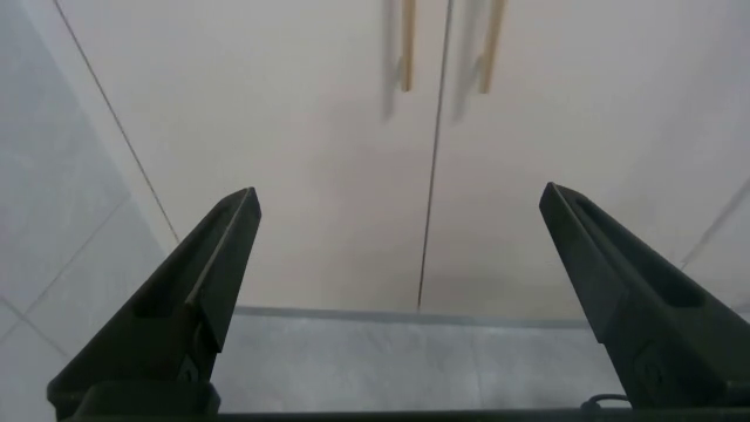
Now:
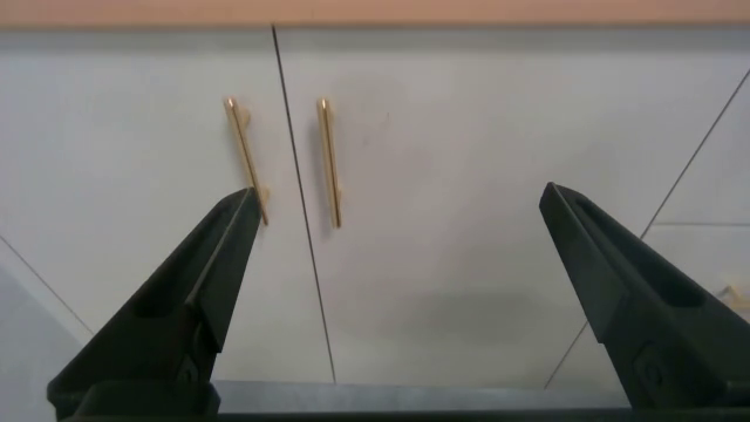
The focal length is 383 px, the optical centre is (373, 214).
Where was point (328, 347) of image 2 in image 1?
[425, 264]
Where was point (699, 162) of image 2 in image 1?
out of view
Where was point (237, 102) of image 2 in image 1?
out of view
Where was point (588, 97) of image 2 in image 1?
out of view
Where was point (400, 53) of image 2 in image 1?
out of view
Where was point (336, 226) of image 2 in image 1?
[484, 95]
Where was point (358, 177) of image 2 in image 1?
[525, 28]
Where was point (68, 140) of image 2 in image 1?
out of view
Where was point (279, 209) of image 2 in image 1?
[428, 73]
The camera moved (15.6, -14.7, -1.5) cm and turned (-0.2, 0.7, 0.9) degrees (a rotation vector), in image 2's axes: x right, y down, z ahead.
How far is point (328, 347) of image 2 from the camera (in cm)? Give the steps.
Match in image 1: (425, 264)
Lens distortion: small
With the camera's turn undone = (425, 264) rotated by (0.2, -0.7, -0.9) degrees = (421, 262)
Disparity in x = 421 - 328 = 93 px
Pixels from centre = 421 - 373 = 48 px
Depth = (focal length * move right - pixels from centre * move ahead) / disparity = (383 * 15.6 - 48 * (-1.5)) / 93 = (5974.8 - (-72)) / 93 = 6046.8 / 93 = 65.0 cm
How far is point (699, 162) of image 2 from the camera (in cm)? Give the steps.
Match in image 1: out of view, so can't triangulate
Depth ≈ 36.5 cm
